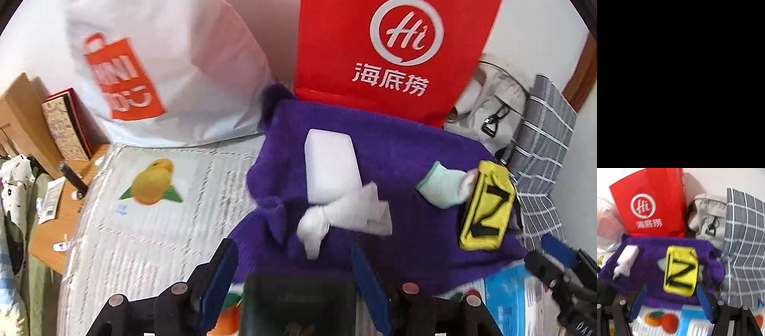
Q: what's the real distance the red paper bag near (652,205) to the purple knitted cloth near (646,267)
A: Straight line: 18.7 cm.
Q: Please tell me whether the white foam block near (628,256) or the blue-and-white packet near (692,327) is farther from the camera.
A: The white foam block, I'd say.
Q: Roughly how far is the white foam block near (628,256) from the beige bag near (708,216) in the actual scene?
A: I get 27.6 cm.
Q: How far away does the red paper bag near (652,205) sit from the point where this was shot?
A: I'd say 22.7 cm.
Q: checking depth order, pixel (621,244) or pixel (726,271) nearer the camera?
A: It looks like pixel (726,271) is nearer.
